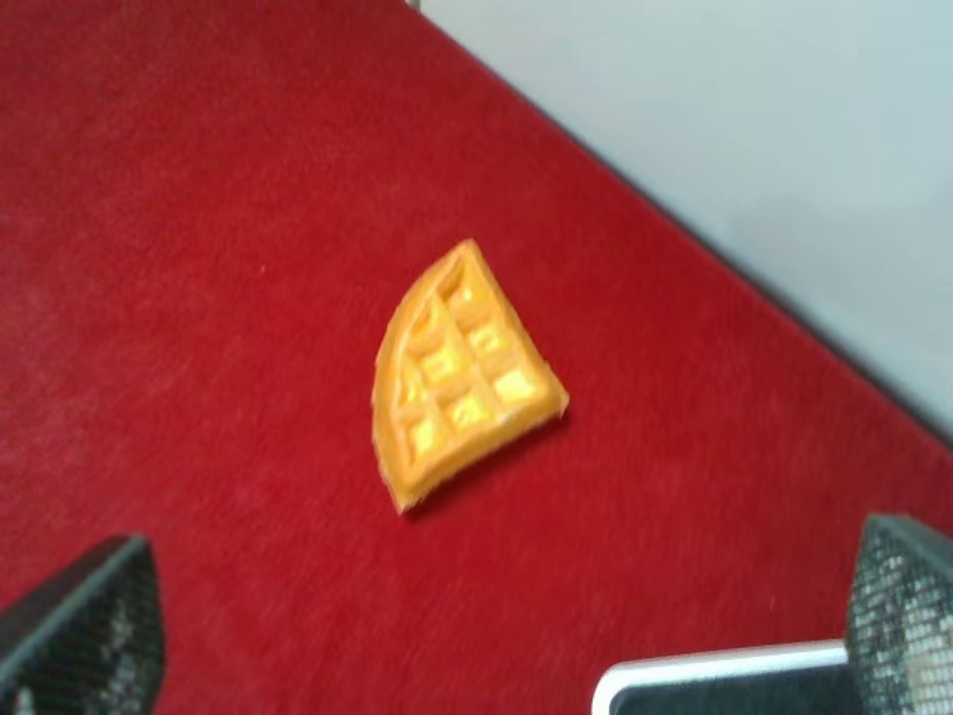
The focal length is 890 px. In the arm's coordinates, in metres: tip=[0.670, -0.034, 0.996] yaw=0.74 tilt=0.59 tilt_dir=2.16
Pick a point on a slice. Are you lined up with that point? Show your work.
Slice: at (465, 383)
Going straight down, the gripper lands at: (419, 556)
Error right in the image ≈ 0.017 m
Error up in the image ≈ 0.069 m
Image right, in the arm's axes = (cos(yaw), sin(yaw)) = (cos(0.74), sin(0.74)) = (0.738, 0.674)
Image up, in the arm's axes = (-sin(yaw), cos(yaw)) = (-0.674, 0.738)
Move = error right · image right + error up · image up = 0.017 · (0.738, 0.674) + 0.069 · (-0.674, 0.738) = (-0.034, 0.062) m
Target = tip + move = (0.670, -0.034) + (-0.034, 0.062) = (0.636, 0.028) m
Length of the move = √((-0.034)² + 0.062²) = 0.071 m
Lined up (within 0.02 m)? 0.071 ≥ 0.02, so no
